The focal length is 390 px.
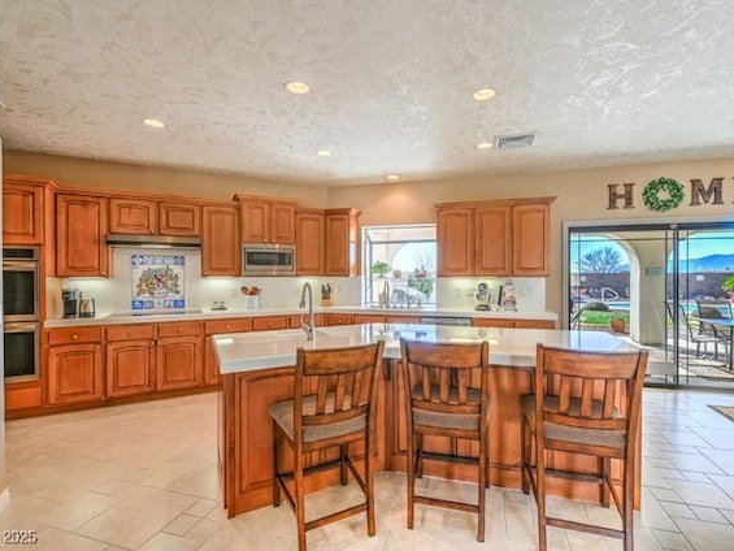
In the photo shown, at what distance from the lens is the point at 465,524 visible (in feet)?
7.34

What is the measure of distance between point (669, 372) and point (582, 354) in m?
4.35

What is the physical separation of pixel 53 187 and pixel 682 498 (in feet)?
20.4

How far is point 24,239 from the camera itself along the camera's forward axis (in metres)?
4.07

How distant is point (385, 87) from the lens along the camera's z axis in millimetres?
2958

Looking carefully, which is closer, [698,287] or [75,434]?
[75,434]

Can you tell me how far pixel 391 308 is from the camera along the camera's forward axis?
558cm

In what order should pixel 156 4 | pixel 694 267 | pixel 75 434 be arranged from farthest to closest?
pixel 694 267
pixel 75 434
pixel 156 4

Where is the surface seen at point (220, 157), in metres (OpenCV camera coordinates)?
(-1.78, -1.43, 4.82)

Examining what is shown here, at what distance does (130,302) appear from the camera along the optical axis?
5.11 metres

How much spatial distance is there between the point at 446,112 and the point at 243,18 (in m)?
1.83

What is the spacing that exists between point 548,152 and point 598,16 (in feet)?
8.41

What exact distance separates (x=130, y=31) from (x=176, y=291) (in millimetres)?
3646

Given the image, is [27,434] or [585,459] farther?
[27,434]

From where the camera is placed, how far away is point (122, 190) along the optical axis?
5.07m

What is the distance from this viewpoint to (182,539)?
218 centimetres

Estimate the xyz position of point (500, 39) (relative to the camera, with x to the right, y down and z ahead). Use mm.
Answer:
(807, -1418, 2316)

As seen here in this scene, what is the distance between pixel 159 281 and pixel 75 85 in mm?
2767

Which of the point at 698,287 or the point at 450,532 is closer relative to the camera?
the point at 450,532

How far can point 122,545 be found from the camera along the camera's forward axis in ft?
7.09

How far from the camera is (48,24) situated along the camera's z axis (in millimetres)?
2282

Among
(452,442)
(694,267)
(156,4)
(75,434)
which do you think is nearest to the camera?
(156,4)

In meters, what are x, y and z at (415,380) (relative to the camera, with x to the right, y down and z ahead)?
(0.32, 0.69, 2.55)
